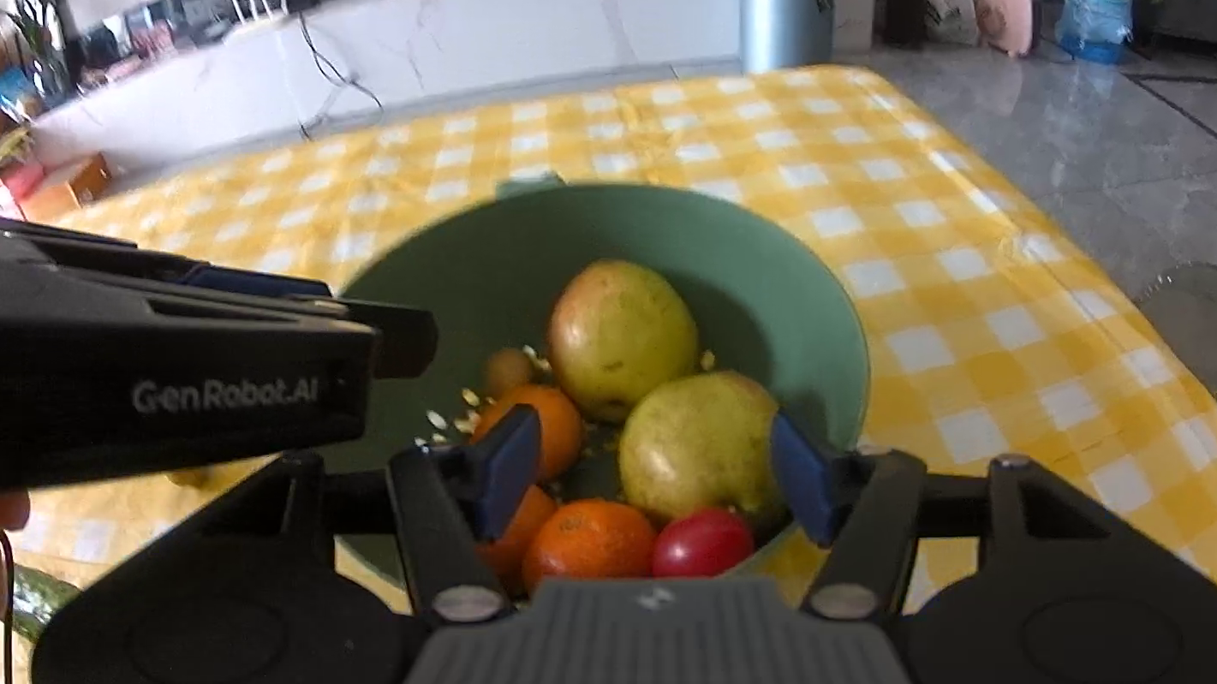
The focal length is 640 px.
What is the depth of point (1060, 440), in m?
0.247
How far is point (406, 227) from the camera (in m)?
0.420
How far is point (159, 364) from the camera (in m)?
0.062
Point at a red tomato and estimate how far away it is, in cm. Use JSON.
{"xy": [706, 542], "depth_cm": 16.6}
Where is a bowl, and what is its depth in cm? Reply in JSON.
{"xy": [492, 267], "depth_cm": 28.4}
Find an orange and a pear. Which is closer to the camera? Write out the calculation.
Orange: at (592, 538), depth ≈ 17.8 cm
Pear: at (621, 333), depth ≈ 24.9 cm
Comparison: 17.8 < 24.9
Closer to the camera: orange
